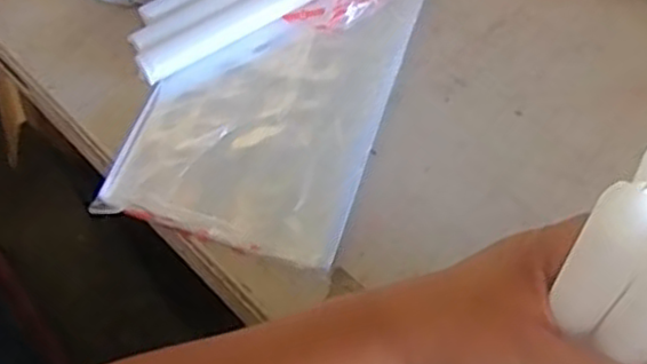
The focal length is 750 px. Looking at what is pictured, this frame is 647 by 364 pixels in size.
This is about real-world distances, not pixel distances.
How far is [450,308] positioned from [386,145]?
0.173 metres

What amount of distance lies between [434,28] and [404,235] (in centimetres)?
17.0

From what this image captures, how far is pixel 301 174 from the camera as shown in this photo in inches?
18.80

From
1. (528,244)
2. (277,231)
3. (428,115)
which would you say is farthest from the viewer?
(428,115)

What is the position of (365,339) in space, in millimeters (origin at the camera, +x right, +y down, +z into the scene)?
(19, 72, 353)

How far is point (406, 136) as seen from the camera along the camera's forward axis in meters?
0.499

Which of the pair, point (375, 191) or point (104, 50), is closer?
point (375, 191)

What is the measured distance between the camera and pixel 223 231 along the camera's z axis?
464 mm

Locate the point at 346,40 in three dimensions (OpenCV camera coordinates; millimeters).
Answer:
(17, -102, 538)

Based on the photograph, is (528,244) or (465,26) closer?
(528,244)

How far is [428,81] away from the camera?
523mm

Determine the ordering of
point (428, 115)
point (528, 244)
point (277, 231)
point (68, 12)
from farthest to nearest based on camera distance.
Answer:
point (68, 12), point (428, 115), point (277, 231), point (528, 244)

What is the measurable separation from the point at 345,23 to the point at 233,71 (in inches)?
3.57

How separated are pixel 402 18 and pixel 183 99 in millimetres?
171

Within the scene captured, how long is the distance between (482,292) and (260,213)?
6.77 inches

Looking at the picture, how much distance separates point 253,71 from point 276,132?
0.192 feet

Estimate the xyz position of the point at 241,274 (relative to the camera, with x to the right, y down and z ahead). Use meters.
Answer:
(-0.050, 0.056, 0.460)

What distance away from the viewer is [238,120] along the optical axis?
507 mm

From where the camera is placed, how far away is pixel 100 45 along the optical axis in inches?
21.91

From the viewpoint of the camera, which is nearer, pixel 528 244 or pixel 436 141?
pixel 528 244

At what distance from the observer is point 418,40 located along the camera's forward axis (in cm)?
54.1

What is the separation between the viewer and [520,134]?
19.70 inches

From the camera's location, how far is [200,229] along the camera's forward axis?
1.527 feet
